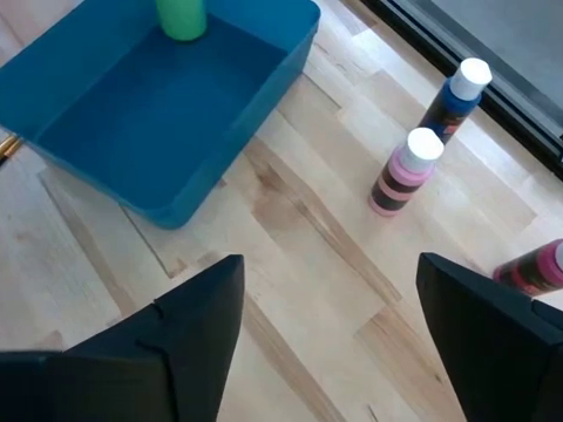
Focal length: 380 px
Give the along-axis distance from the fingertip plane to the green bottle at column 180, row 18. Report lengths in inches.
13

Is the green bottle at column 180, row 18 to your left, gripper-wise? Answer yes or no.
Yes.

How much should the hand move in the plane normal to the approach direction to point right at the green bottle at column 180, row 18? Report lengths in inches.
5 left, 4 up

